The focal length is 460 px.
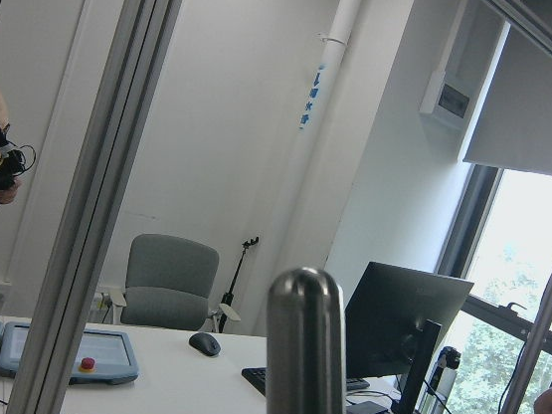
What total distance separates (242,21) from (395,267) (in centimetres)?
201.2

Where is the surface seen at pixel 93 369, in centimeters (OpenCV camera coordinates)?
(-41.2, 36.8, 104.3)

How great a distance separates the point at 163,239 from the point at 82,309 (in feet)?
5.317

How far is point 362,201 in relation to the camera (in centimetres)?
251.1

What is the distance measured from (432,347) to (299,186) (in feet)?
5.356

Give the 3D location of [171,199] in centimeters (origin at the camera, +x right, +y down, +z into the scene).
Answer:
(-61.2, -4.4, 270.7)

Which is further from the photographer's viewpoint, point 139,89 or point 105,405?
point 105,405

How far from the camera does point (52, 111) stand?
7.485 ft

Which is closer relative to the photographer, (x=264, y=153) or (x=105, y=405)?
(x=105, y=405)

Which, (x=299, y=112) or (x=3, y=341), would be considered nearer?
(x=3, y=341)

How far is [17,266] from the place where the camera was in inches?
93.23

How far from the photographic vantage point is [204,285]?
2.291m

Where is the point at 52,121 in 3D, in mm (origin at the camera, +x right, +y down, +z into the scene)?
(-1108, -421, 2284)

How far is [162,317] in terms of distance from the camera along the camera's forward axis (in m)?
2.140

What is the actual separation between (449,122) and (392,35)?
613 mm

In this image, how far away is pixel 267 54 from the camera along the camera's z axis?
2.783 m

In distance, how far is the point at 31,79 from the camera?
2.203 meters

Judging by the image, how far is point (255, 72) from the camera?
2775 millimetres

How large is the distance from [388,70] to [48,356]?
2188 millimetres

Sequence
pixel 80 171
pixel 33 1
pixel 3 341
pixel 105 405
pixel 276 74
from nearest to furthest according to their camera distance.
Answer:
pixel 80 171
pixel 105 405
pixel 3 341
pixel 33 1
pixel 276 74

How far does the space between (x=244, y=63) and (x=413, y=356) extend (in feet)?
6.506

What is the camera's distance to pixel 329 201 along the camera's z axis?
8.366 feet

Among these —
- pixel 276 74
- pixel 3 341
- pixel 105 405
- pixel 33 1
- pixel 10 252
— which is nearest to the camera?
pixel 105 405
